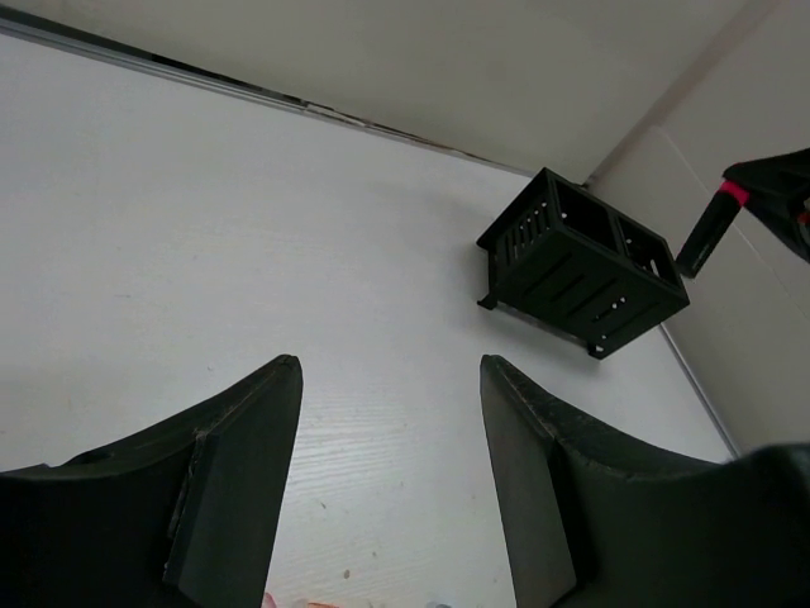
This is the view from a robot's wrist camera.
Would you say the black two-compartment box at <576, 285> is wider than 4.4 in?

Yes.

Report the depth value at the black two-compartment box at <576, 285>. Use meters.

0.517 m.

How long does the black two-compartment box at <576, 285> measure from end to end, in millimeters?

close to 214 mm

